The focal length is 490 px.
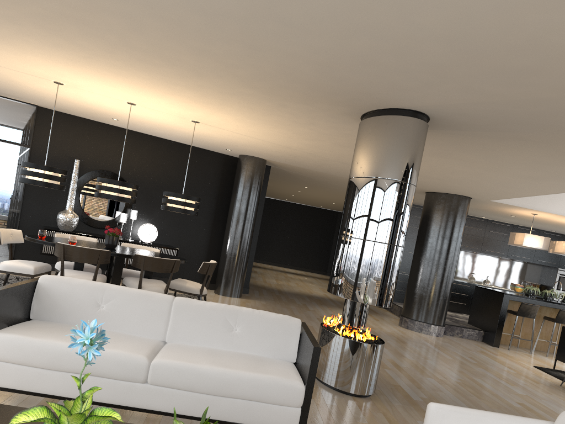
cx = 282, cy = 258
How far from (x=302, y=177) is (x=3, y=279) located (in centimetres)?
645

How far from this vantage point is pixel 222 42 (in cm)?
370

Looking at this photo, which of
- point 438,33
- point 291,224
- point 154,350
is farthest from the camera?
point 291,224

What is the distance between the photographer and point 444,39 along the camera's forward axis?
295 cm

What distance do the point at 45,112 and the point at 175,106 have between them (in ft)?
11.0

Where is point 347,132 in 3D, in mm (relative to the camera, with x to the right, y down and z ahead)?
(788, -1518, 5873)

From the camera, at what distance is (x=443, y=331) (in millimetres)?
9464

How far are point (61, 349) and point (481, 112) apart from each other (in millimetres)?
3741

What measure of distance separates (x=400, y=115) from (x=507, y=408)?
3.30 m

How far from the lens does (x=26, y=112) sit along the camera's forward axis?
8.08 m

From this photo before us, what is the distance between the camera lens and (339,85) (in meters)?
4.18

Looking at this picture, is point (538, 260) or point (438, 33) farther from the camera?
point (538, 260)

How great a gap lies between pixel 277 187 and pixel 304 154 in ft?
22.2

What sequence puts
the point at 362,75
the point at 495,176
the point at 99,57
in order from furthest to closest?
the point at 495,176 → the point at 99,57 → the point at 362,75

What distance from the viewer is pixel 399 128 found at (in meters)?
4.50

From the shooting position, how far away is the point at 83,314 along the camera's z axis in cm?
346

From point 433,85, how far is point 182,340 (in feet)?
8.88

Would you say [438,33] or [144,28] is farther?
[144,28]

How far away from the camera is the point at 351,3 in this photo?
107 inches

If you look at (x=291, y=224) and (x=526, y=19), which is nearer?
(x=526, y=19)

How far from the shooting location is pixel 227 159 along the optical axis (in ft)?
31.9

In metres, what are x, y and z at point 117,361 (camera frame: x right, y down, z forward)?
(-0.99, 0.61, 2.91)

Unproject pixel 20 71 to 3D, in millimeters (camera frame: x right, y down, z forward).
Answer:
(-3173, -2267, 5902)
